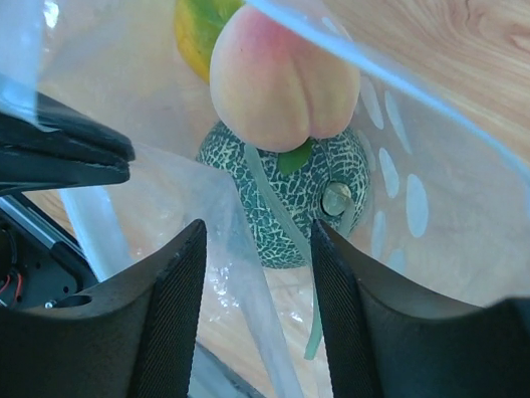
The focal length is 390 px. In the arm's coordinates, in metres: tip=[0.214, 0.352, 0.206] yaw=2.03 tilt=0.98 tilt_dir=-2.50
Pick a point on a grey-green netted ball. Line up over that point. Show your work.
Grey-green netted ball: at (296, 189)
Where the gripper would land: (291, 224)
Gap right in the image ~ 0.004 m
Gap up in the image ~ 0.019 m
Image right, in the arm's axes = (cos(yaw), sin(yaw)) = (cos(2.03), sin(2.03)) = (-0.443, 0.896)
Image up, in the arm's axes = (-sin(yaw), cos(yaw)) = (-0.896, -0.443)
Move = gap right * image right + gap up * image up = 0.004 * (-0.443, 0.896) + 0.019 * (-0.896, -0.443) = (-0.019, -0.005) m
New position = tip + move = (0.214, 0.352) + (-0.019, -0.005) = (0.195, 0.347) m
Distance to move = sqrt((-0.019)**2 + (-0.005)**2) = 0.01965 m
Lined up already (within 0.02 m)? 0.01965 < 0.02, so yes
